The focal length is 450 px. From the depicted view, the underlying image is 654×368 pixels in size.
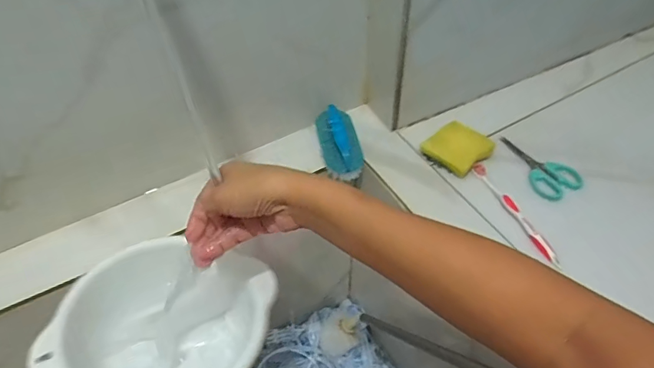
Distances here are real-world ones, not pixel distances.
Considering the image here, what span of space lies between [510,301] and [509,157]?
14.77 inches

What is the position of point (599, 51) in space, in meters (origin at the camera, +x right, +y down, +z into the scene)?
(0.434, -0.211, 0.713)

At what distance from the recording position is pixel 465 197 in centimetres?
58.4

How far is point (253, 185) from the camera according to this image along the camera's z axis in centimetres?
36.1

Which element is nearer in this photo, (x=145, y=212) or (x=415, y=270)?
(x=415, y=270)

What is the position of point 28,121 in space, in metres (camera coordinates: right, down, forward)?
(-0.314, -0.065, 0.472)

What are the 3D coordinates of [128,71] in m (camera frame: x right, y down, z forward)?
(-0.222, -0.125, 0.499)

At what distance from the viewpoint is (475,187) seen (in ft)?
1.917

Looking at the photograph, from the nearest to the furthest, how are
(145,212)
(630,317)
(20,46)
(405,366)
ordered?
(630,317), (20,46), (145,212), (405,366)

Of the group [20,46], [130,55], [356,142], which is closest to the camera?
[20,46]

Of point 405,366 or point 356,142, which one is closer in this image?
point 356,142

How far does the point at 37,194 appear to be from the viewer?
52.2cm

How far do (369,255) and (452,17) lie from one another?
1.264 feet

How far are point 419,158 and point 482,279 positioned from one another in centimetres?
34.3

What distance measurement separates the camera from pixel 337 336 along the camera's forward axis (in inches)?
33.08

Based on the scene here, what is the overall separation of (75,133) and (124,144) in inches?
2.13

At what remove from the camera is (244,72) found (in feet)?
1.796

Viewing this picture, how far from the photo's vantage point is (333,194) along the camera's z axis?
0.340m

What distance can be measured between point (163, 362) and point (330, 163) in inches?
12.38

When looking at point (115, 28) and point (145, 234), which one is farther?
point (145, 234)

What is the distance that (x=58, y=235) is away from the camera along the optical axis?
0.569m

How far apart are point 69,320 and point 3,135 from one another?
20.7 cm

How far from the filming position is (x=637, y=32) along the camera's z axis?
0.753 m
